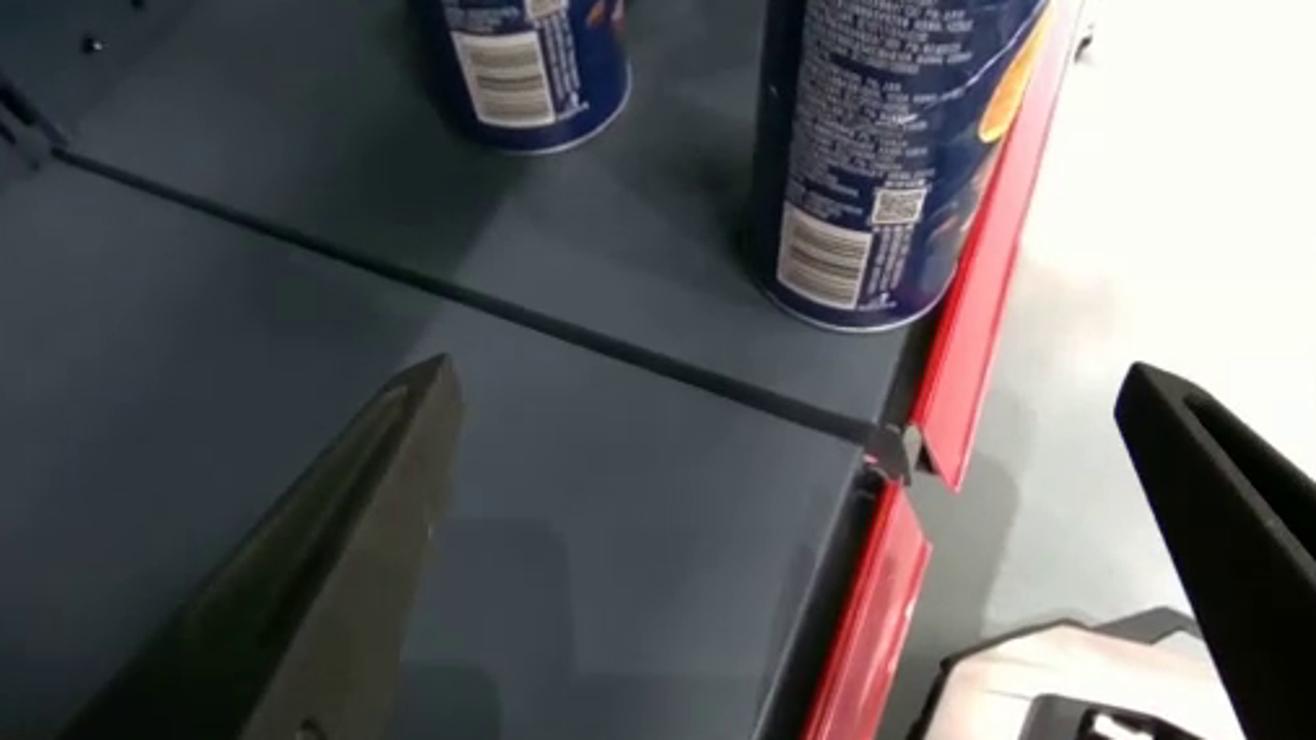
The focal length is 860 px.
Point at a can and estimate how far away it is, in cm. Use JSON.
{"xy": [907, 27], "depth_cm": 17.3}
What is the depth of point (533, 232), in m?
0.278
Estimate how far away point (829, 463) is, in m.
0.240
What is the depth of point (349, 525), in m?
0.090
